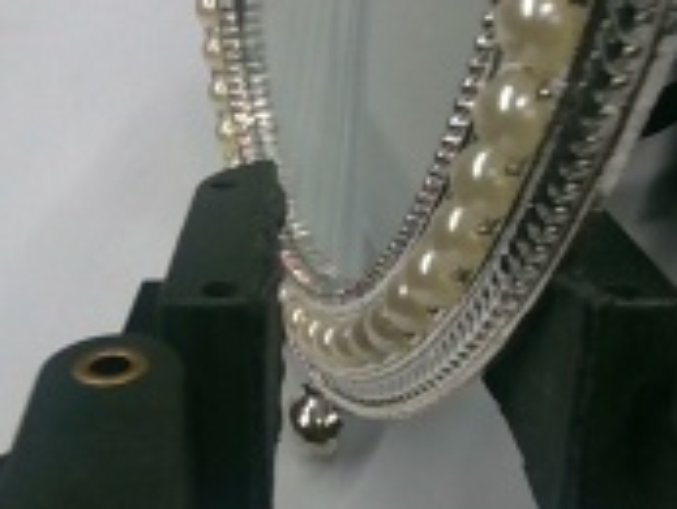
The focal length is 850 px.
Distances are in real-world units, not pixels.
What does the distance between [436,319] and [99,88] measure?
16.6 cm

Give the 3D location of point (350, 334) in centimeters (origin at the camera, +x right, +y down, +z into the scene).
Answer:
(0.1, 0.9, 9.9)

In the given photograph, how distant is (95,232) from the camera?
0.194 metres

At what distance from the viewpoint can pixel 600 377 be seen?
0.080 meters

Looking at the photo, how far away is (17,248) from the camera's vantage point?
0.196 meters

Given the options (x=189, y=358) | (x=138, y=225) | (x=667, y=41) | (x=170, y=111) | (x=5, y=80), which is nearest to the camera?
(x=667, y=41)

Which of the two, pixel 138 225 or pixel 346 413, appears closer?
pixel 346 413

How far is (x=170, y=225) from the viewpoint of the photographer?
0.626 feet

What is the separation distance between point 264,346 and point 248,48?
75 millimetres

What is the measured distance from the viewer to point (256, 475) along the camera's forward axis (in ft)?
0.279

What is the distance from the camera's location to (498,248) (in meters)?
0.075

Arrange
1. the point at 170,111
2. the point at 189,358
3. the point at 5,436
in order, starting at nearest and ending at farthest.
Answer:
the point at 189,358
the point at 5,436
the point at 170,111

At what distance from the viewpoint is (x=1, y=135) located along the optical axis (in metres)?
0.221

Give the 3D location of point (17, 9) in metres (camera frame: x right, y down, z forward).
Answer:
(-0.096, -0.073, 0.255)

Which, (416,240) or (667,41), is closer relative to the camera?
(667,41)

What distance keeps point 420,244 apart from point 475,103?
0.66 inches

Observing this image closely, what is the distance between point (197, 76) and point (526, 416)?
152 mm

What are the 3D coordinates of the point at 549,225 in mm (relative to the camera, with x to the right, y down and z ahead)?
(18, -2, 72)

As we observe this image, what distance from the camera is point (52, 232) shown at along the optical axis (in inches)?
7.75

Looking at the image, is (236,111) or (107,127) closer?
(236,111)

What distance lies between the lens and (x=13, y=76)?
0.235 m

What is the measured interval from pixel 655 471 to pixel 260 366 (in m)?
0.040

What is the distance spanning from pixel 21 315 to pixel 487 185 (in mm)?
139
